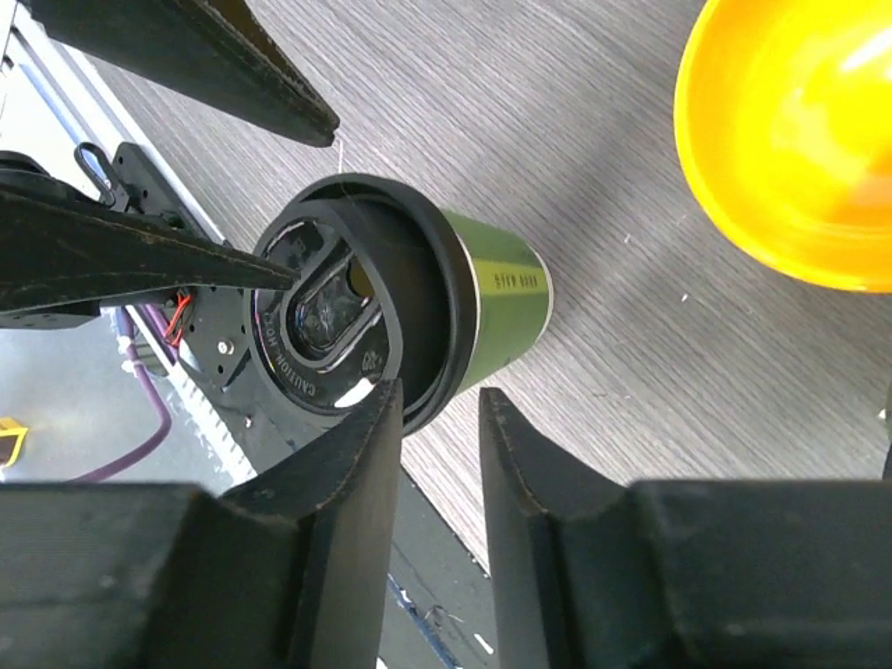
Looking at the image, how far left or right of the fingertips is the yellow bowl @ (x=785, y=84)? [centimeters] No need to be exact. 11 cm to the right
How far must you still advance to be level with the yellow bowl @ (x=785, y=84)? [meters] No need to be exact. about 0.10 m
